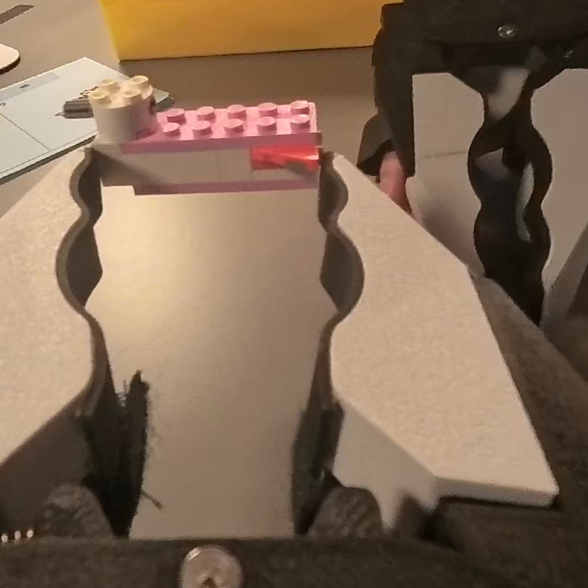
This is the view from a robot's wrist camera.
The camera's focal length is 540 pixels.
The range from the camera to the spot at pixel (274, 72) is 38.4 cm.
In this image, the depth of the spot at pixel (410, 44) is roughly 20.8 cm.
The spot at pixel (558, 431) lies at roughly 7.7 cm from the camera.
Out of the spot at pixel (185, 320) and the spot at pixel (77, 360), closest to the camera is the spot at pixel (77, 360).
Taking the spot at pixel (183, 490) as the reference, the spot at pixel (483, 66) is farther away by 3.7 cm.
